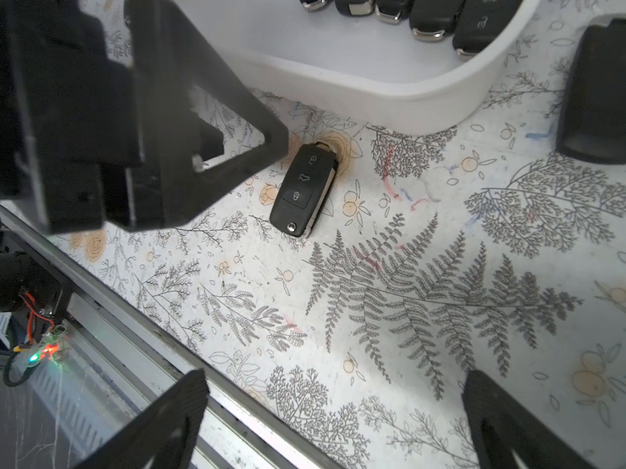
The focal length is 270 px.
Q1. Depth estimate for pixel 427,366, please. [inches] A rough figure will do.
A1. Approximately 6 inches.

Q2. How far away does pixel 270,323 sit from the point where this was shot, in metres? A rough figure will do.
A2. Approximately 0.21 metres.

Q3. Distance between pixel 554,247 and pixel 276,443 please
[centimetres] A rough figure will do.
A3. Approximately 21 centimetres.

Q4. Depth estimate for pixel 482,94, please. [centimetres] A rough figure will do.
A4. Approximately 14 centimetres.

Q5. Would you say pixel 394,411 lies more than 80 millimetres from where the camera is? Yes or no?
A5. Yes.

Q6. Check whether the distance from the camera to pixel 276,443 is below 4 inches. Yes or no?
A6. No.

